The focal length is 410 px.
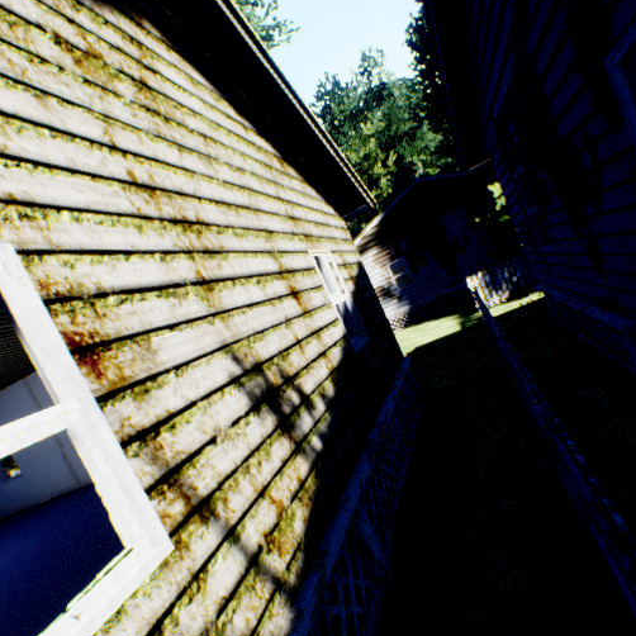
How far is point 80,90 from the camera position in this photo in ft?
9.37

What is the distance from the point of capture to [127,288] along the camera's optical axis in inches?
96.4

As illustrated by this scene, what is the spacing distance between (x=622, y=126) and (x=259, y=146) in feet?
13.4

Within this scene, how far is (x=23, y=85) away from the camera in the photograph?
8.01 feet

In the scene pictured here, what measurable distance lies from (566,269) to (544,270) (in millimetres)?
1967

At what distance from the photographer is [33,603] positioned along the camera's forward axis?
483cm

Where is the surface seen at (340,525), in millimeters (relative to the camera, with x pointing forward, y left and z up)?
(3183, -188, -1695)

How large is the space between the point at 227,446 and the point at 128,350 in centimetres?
86

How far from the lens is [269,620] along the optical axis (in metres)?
2.27

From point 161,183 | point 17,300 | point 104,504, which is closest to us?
point 17,300

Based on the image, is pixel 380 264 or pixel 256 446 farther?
pixel 380 264

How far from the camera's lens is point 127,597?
166cm

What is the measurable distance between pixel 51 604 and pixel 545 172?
827cm

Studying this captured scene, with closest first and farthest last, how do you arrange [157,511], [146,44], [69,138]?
[157,511], [69,138], [146,44]

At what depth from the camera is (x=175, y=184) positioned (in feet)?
11.1

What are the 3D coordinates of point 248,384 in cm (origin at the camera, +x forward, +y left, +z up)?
(310, 51, -52)

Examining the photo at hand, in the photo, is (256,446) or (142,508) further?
(256,446)

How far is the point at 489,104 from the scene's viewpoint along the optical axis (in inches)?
294

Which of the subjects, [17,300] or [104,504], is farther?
[104,504]

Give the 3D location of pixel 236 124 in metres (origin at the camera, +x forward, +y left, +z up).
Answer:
(5.19, 0.97, 2.32)

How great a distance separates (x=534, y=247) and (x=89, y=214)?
8572 mm

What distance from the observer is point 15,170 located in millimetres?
2151

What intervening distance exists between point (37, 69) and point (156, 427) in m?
2.20
